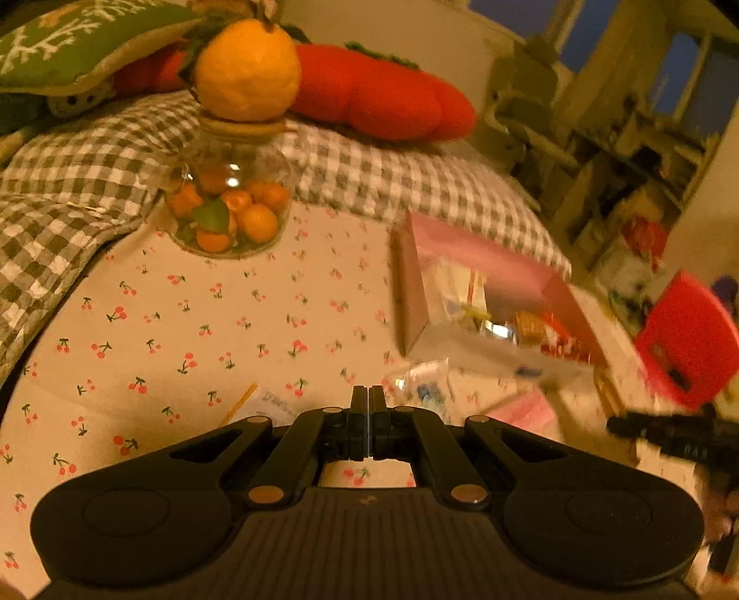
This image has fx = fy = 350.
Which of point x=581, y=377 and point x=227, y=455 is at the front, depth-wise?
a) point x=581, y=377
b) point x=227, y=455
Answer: b) point x=227, y=455
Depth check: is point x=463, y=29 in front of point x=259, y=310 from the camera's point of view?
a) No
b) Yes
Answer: a) No
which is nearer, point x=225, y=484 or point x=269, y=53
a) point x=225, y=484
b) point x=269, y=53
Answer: a) point x=225, y=484
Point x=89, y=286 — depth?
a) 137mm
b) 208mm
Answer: b) 208mm
